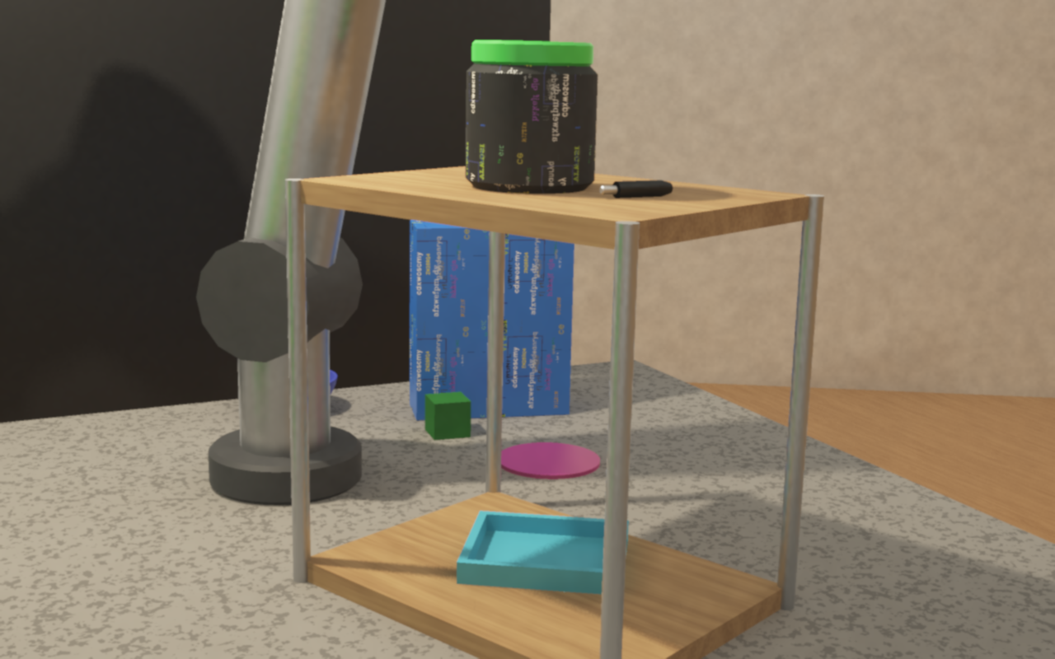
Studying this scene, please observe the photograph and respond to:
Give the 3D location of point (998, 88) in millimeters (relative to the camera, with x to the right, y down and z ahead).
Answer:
(1636, -838, 4344)

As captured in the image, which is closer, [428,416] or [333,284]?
[333,284]

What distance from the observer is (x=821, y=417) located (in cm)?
424.7

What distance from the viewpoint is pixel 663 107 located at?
14.605 ft

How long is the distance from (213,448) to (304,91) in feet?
1.07

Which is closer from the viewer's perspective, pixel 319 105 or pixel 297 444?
pixel 297 444

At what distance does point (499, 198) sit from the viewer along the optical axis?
77.2 cm

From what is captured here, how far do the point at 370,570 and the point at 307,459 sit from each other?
0.09 m

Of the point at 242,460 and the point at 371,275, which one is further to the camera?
the point at 371,275

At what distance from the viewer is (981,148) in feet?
14.41

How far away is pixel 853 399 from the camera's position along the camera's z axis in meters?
4.47

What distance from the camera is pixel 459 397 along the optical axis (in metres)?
1.27

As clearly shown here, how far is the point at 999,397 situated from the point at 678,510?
3.81 m

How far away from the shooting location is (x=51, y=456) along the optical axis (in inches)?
46.49

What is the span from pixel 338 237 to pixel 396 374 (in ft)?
2.33

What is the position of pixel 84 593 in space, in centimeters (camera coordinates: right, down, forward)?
(-31.5, 18.8, 89.0)

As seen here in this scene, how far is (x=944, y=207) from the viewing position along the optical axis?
14.585 feet
